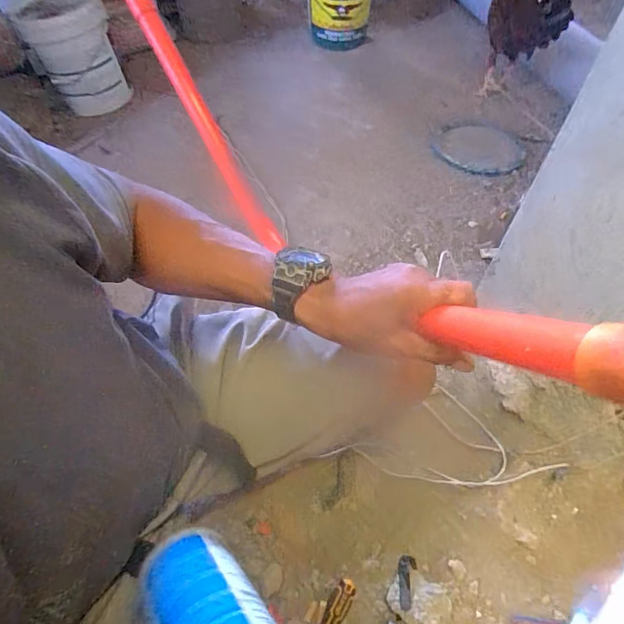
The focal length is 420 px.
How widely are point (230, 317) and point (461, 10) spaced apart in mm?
2043

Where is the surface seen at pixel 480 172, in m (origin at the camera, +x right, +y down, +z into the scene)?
(0.532, -0.441, 1.330)

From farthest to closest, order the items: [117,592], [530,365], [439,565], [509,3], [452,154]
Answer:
[509,3]
[452,154]
[439,565]
[117,592]
[530,365]

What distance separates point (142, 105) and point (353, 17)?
0.906m

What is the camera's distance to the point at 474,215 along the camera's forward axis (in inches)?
47.91

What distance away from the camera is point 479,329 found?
0.888ft

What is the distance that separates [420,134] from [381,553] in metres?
1.292

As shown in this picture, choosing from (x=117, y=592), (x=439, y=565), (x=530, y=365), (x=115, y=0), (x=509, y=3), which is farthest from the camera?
(x=115, y=0)

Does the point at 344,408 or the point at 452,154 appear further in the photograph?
the point at 452,154

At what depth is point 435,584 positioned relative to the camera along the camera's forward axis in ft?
2.266

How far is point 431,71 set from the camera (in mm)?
1779

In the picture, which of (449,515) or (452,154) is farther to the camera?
(452,154)

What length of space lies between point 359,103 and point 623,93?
1.182 meters

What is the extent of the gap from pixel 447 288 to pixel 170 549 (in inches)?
10.97

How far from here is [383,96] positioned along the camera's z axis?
62.63 inches

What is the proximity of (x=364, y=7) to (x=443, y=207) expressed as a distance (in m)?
0.987

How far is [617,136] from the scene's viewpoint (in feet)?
1.699

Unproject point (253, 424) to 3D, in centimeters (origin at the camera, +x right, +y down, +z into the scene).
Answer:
(-7.7, 14.8, 55.2)

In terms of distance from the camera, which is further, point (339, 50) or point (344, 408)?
point (339, 50)

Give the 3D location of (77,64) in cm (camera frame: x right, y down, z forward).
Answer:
(-84.8, -89.4, 151.9)

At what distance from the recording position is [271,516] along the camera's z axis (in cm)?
75.9

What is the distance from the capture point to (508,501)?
746mm

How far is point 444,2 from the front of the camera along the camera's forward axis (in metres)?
1.959
